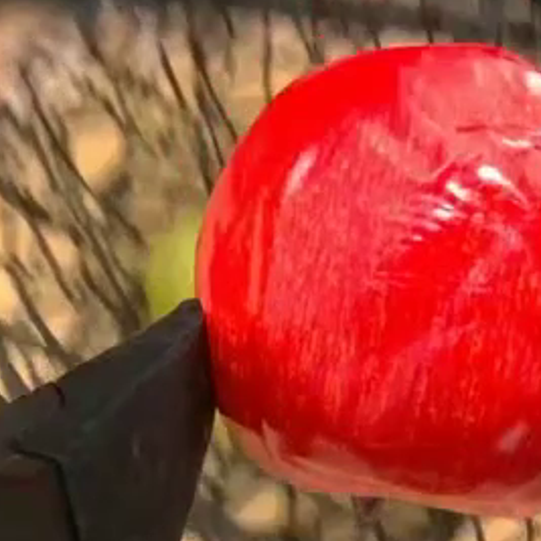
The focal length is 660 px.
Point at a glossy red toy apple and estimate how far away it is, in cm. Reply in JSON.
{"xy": [436, 274], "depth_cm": 8.8}
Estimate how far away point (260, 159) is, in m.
0.097
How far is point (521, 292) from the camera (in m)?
0.088
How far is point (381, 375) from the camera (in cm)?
8.9
